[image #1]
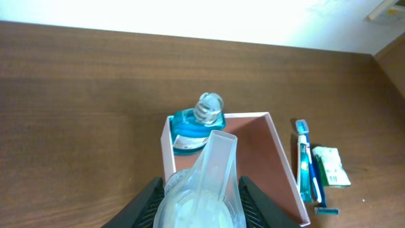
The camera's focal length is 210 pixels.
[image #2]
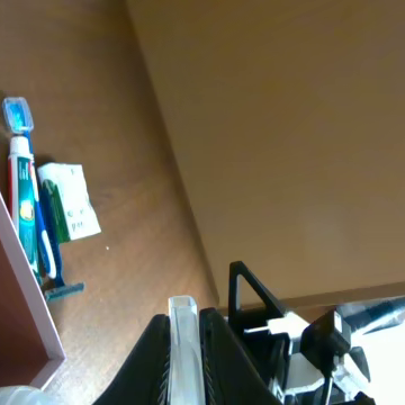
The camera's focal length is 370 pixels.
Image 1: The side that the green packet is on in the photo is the right.
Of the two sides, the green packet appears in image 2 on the left.
